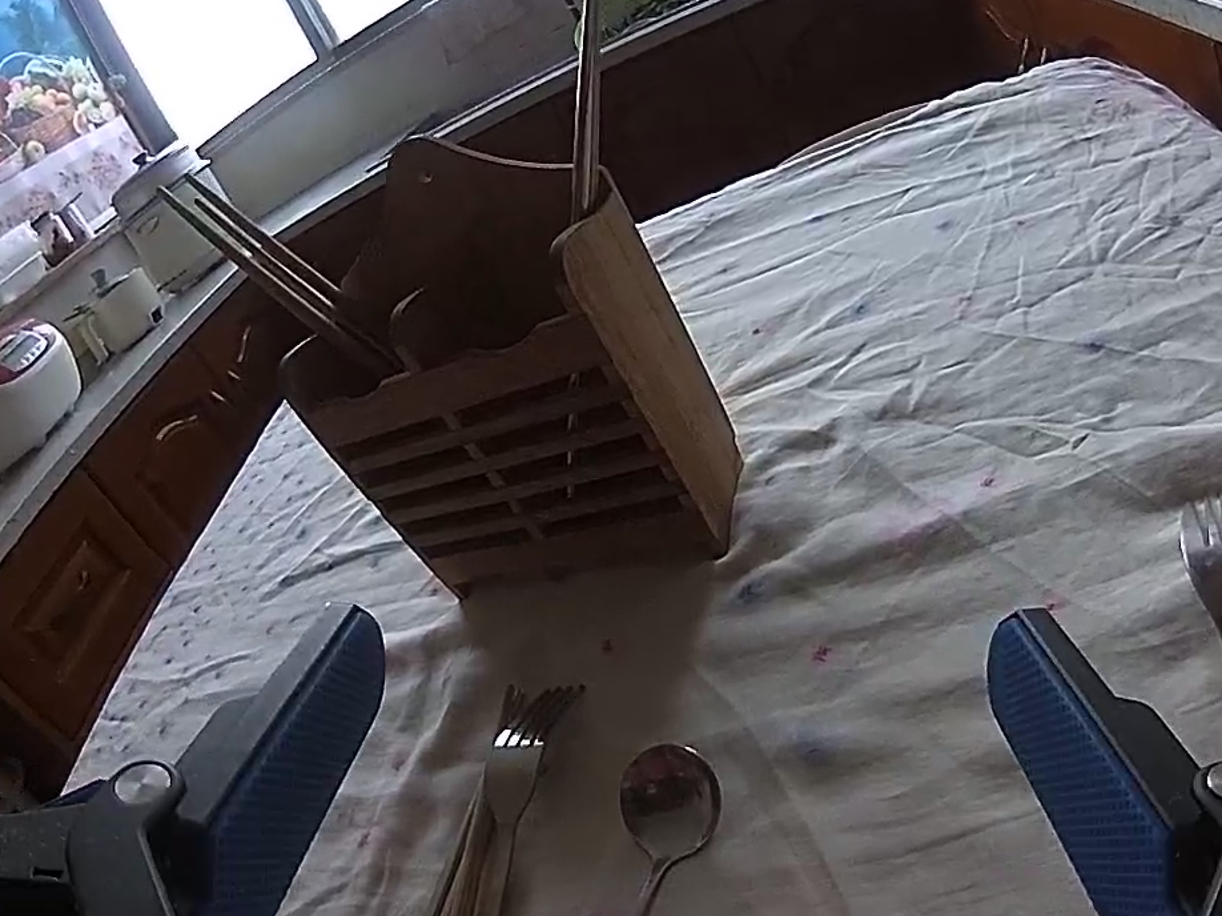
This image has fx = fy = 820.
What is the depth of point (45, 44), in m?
1.745
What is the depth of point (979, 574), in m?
0.253
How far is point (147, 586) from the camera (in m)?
1.062
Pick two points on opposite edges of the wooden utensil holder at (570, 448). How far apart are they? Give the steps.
Actual span: about 18.8 cm
Opposite edges: (390, 167), (588, 569)
Apparent span = sqrt((588 - 390)^2 + (569 - 167)^2) = 448 px
